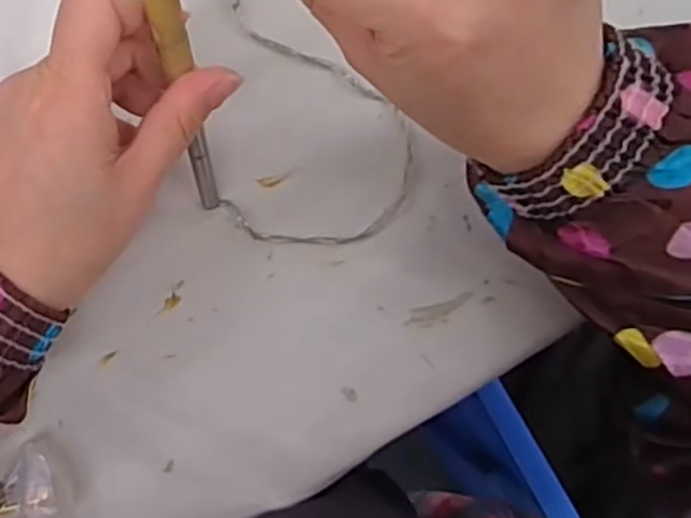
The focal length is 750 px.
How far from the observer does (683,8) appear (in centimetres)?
38.5

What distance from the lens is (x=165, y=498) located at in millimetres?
321

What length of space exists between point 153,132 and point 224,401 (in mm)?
135

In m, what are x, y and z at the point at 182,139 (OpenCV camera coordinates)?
(-0.058, -0.042, 0.256)

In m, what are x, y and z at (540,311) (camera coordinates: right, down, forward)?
(0.083, 0.023, 0.360)

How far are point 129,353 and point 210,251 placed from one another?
0.058 metres

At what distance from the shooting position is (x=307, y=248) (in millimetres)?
344

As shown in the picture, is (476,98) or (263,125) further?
(263,125)

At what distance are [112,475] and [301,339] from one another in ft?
0.336

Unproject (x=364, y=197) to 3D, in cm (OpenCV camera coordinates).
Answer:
(0.6, -2.9, 35.0)

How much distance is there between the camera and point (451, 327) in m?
0.357

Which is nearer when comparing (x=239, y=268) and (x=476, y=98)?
(x=476, y=98)

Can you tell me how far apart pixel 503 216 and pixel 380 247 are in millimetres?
70

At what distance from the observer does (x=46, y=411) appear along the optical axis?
1.026 ft

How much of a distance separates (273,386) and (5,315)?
134 millimetres

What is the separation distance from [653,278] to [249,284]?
6.18 inches

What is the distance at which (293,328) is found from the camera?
13.39 inches

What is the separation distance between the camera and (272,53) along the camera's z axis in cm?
33.9

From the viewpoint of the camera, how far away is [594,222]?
26.5 cm

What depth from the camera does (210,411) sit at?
0.328m
